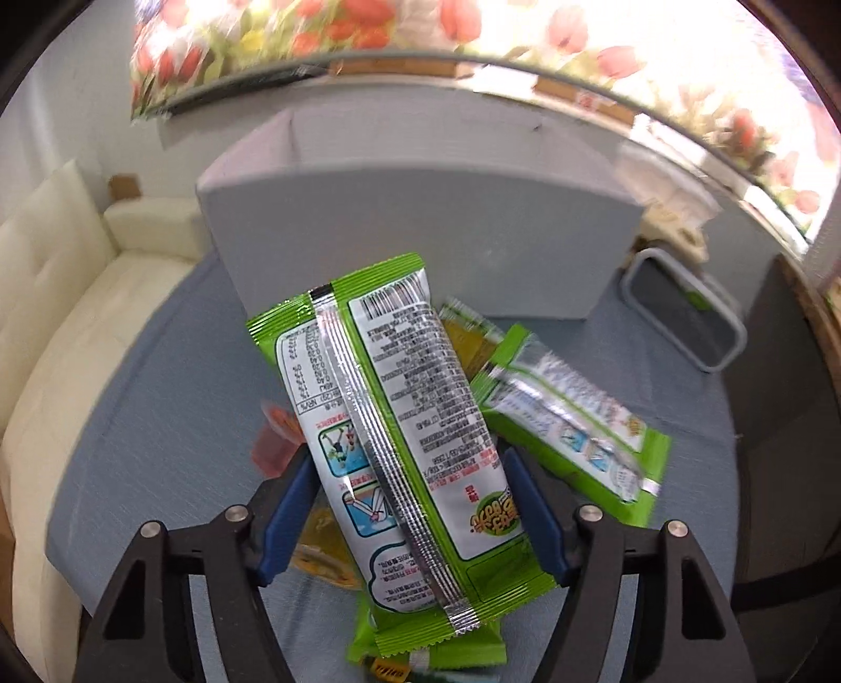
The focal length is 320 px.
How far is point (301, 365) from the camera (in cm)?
11.4
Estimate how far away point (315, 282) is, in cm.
20.8
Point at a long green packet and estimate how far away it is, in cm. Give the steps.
Location: (378, 387)
Endpoints: (324, 487), (484, 422)
Apparent span = √((484 − 324)² + (487 − 422)²) = 173 px
Physical span ≈ 5.8 cm
Depth = focal length × physical span / apparent span = 320 × 5.8 / 173 = 10.7 cm
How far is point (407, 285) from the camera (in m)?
0.125
